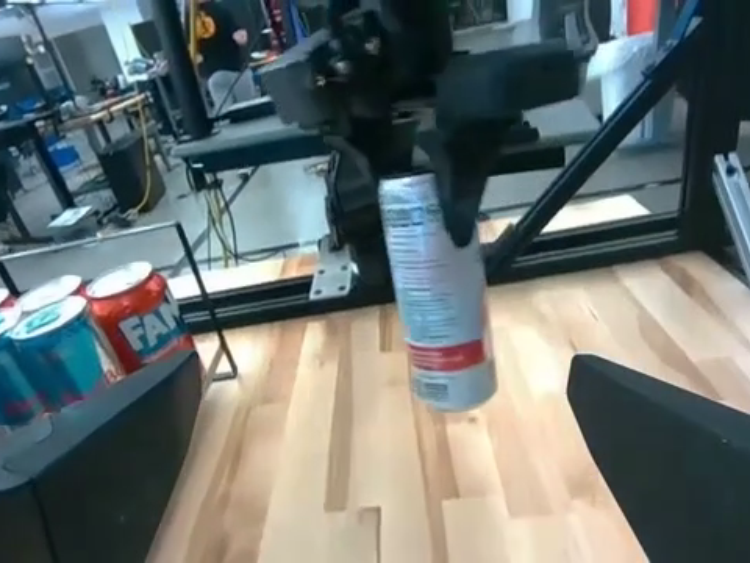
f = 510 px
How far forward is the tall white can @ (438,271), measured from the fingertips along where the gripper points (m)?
0.191 m
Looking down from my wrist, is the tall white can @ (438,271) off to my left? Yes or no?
no
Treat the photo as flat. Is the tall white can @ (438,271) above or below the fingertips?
above
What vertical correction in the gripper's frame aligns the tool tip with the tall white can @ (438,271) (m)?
0.039 m down
